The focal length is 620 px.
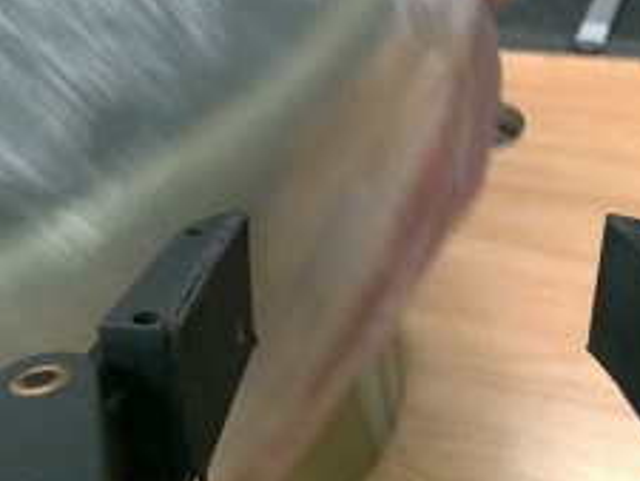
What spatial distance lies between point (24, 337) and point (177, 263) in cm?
4.3

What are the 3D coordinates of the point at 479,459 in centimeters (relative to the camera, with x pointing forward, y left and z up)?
(25.5, -6.7, -9.1)

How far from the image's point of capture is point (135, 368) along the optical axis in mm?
67

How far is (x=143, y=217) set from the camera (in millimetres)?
108

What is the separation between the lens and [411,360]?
0.294m

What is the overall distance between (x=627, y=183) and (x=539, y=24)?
1.368 meters

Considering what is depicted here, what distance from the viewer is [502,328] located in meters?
0.292

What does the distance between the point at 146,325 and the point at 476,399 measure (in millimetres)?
232

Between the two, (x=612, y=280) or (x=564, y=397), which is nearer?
(x=612, y=280)

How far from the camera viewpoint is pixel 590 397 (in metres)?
0.260

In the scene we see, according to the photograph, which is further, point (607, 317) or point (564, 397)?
point (564, 397)

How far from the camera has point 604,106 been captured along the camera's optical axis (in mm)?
372

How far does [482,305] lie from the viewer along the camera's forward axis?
302 mm

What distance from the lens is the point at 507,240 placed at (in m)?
0.324

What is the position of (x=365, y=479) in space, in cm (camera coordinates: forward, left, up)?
(26.3, -2.0, -10.1)

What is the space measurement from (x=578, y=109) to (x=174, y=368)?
37.0 centimetres

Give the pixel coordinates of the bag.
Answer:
[58, 89]

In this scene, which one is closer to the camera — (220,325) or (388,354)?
(220,325)
